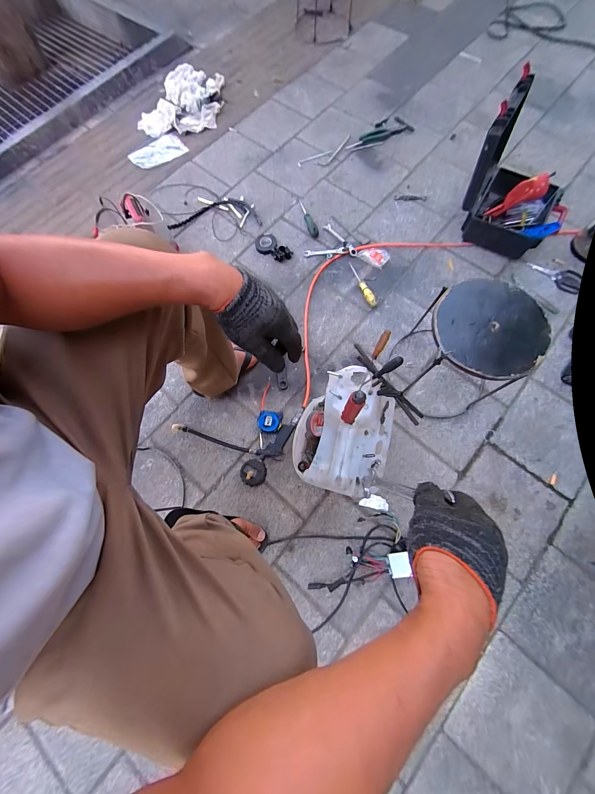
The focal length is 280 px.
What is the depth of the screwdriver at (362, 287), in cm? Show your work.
Opposite edges: (349, 262), (376, 307)
Real size across the view: about 17.8 cm
Size in pixels = sqrt((376 - 349)^2 + (307 - 262)^2) = 52 px
Distance = focal length * real size / size in pixels = 280 * 17.8 / 52 = 95.8 cm
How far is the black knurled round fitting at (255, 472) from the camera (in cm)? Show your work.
Opposite edges: (253, 458), (253, 487)
Real size across the view: about 8.0 cm
Size in pixels = 487 - 458 = 29 px
Distance = focal length * real size / size in pixels = 280 * 8.0 / 29 = 77.2 cm
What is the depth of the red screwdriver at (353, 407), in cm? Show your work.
Opposite edges: (361, 390), (345, 423)
Real size across the view: about 5.7 cm
Size in pixels = sqrt((361 - 345)^2 + (423 - 390)^2) = 37 px
Distance = focal length * real size / size in pixels = 280 * 5.7 / 37 = 43.1 cm
